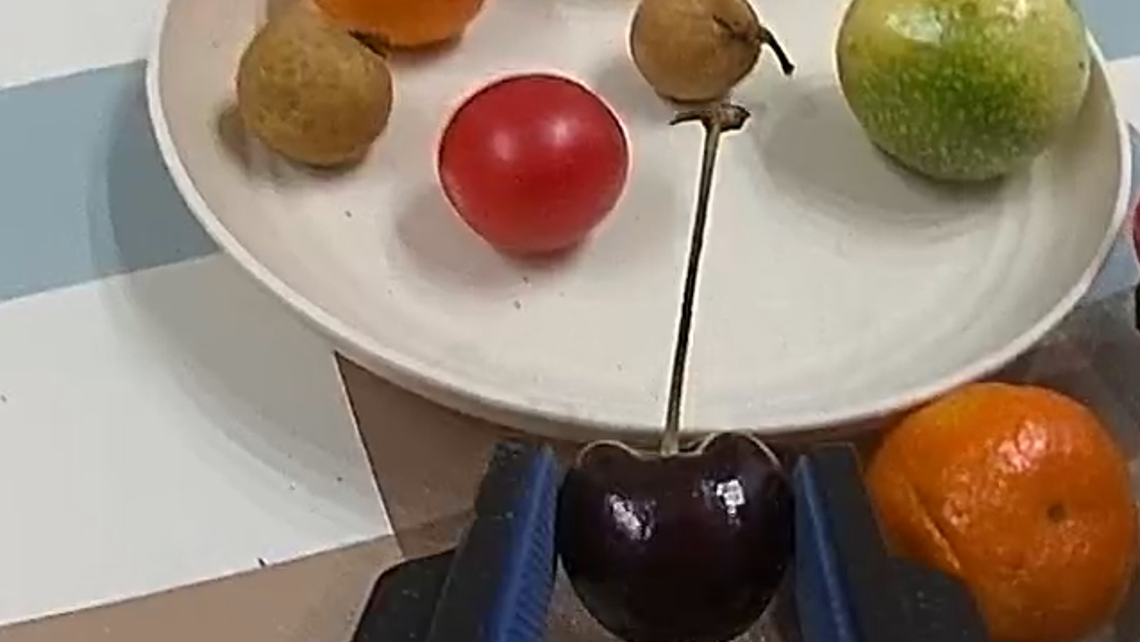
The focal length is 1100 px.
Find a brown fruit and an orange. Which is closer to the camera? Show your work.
Brown fruit: pixel (310, 88), depth ≈ 22.5 cm
Orange: pixel (1005, 490), depth ≈ 16.5 cm
Comparison: 16.5 < 22.5
Closer: orange
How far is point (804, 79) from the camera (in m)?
0.288
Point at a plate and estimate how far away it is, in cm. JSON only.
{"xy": [865, 288], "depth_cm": 24.1}
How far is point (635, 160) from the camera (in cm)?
25.9
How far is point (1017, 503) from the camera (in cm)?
16.4
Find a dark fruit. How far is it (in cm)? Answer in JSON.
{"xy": [678, 548], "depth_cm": 11.5}
